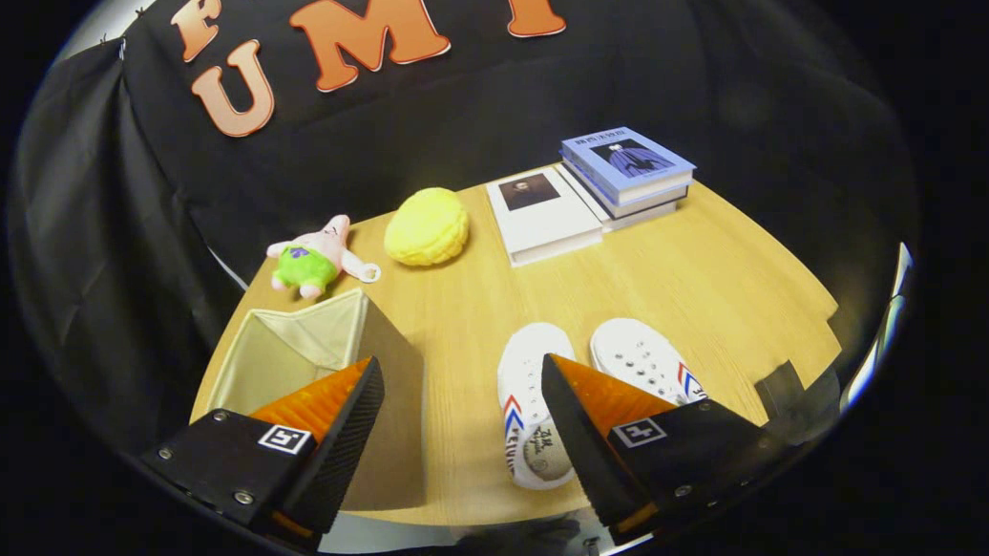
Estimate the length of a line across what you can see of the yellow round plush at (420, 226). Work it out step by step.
True size ≈ 13.5 cm
Edge pixels: (388, 226), (468, 226)
Size in the image = 468 − 388 = 80 px
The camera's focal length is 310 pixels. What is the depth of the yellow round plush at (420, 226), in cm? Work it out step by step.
Depth = focal length × true size ÷ size in the image = 310 × 13.5 ÷ 80 = 52.3 cm
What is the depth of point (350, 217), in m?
0.89
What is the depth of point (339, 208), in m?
0.87
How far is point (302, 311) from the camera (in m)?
0.29
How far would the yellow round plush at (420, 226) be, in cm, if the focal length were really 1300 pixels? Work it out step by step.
Depth = focal length × true size ÷ size in the image = 1300 × 13.5 ÷ 80 = 219.4 cm
